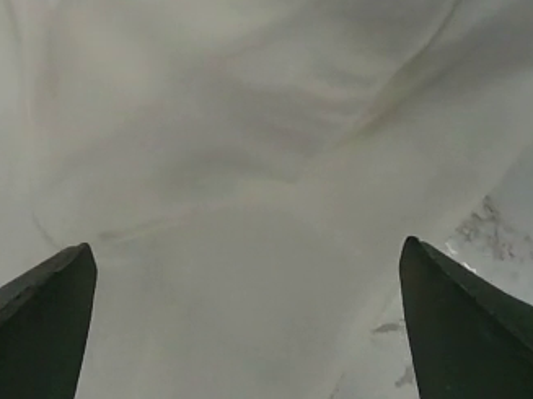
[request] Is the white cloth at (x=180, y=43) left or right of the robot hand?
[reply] left
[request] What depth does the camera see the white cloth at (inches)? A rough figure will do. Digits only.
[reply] 9
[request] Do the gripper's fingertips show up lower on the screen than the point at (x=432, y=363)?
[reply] no
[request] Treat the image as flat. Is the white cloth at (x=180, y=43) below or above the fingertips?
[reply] above
